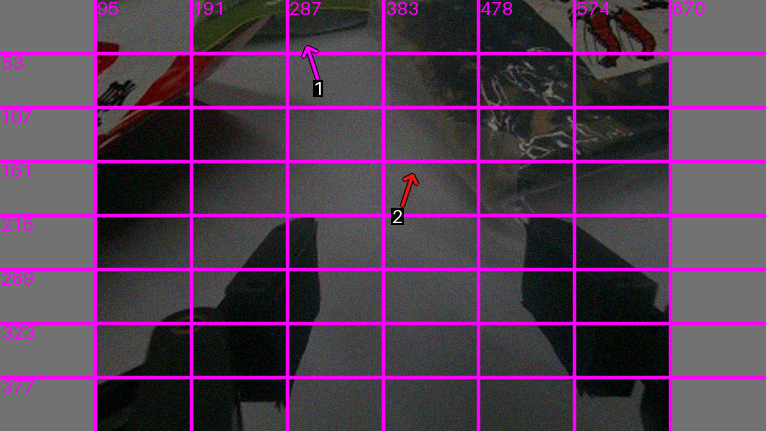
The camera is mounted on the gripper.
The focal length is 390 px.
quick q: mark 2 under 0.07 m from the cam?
Nope.
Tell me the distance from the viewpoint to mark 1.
0.250 m.
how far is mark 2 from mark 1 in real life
0.135 m.
